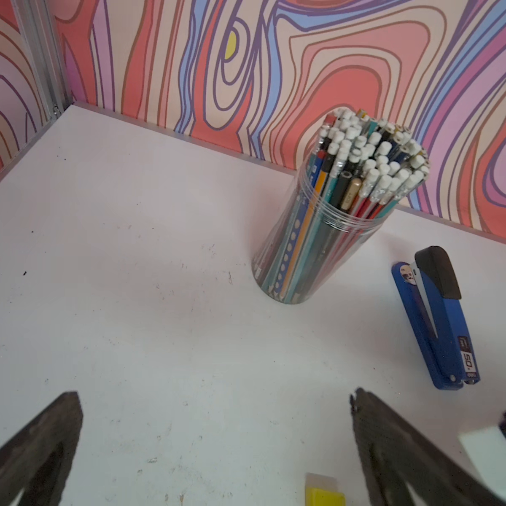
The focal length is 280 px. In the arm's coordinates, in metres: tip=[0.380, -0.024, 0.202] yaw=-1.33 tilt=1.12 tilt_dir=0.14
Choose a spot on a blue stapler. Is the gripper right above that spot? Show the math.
Blue stapler: pixel (439, 324)
Where the gripper would land: (167, 448)
Error right in the image ≈ 0.291 m
Error up in the image ≈ 0.111 m
Image right, in the arm's axes = (cos(yaw), sin(yaw)) = (cos(-1.33), sin(-1.33)) = (0.238, -0.971)
Image up, in the arm's axes = (-sin(yaw), cos(yaw)) = (0.971, 0.238)
Move = error right · image right + error up · image up = 0.291 · (0.238, -0.971) + 0.111 · (0.971, 0.238) = (0.177, -0.256) m
Goal = tip + move = (0.380, -0.024) + (0.177, -0.256) = (0.557, -0.280) m
Length of the move = √(0.177² + (-0.256)²) = 0.311 m
Lined up (within 0.02 m)? 0.311 ≥ 0.02, so no
